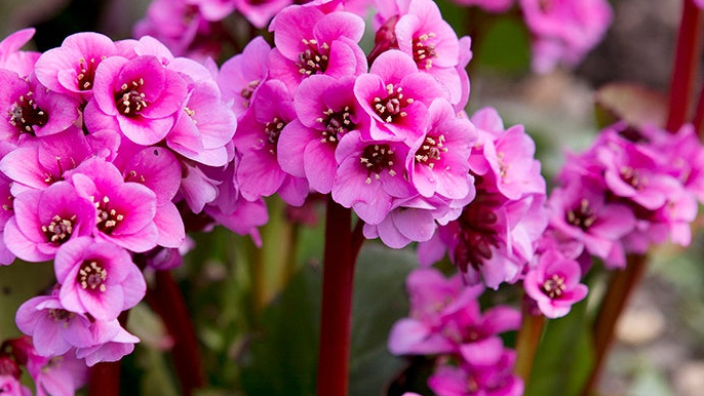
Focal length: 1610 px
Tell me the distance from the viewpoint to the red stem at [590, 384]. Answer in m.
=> 0.443 meters
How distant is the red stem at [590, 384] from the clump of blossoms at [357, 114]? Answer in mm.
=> 153 millimeters
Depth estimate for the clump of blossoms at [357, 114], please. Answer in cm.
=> 32.3 centimeters
